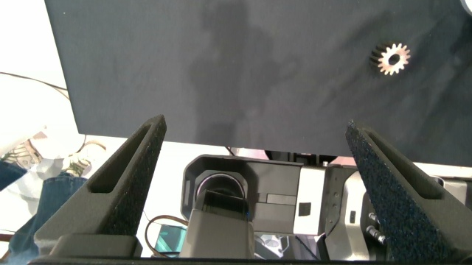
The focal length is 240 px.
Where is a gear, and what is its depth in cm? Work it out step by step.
Position in the image: (389, 57)
Edge pixels: (390, 43), (390, 73)
Size in the image = 73 - 43 = 30 px
True size: about 4.0 cm
Distance from the camera = focal length * true size / size in the image = 240 * 4.0 / 30 = 32.0 cm
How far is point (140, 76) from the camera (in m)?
0.354
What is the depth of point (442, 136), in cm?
40.4
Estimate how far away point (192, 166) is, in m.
0.456
